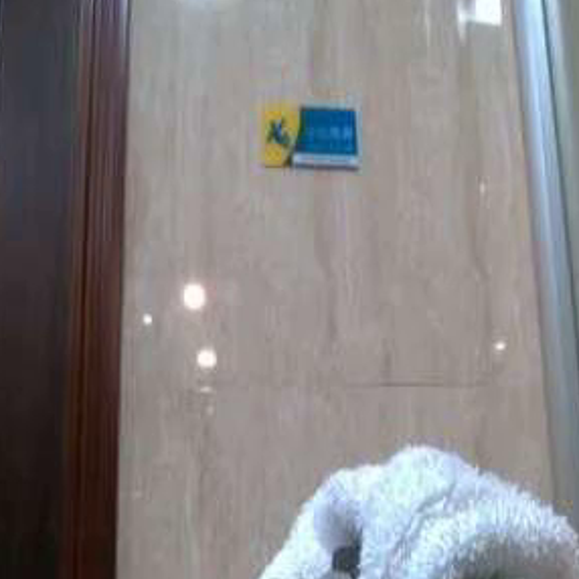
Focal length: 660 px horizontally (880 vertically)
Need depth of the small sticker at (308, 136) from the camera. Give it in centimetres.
76.6 centimetres.
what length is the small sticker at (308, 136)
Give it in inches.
4.3 inches.
